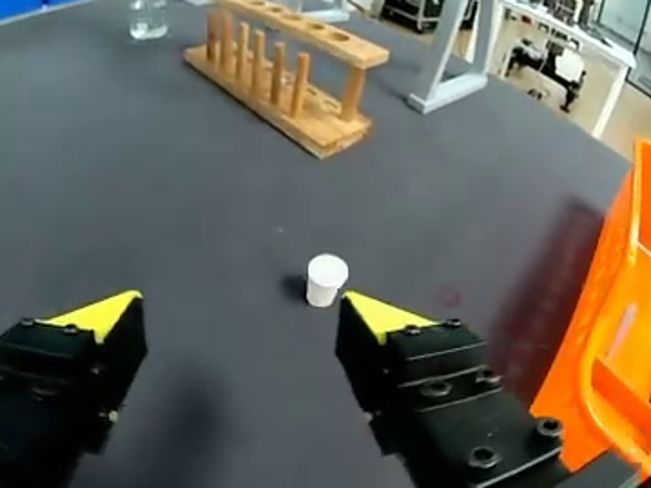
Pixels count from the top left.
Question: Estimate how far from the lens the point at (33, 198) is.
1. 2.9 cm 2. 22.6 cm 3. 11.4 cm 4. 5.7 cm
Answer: 2

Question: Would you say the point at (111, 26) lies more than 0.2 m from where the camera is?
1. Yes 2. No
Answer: 1

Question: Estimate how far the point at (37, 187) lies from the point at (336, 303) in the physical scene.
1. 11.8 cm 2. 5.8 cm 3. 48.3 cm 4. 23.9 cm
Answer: 4

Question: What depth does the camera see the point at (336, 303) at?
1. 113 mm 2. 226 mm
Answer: 2

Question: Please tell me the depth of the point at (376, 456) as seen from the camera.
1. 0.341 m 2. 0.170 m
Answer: 2

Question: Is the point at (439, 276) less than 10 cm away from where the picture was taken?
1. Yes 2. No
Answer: 2

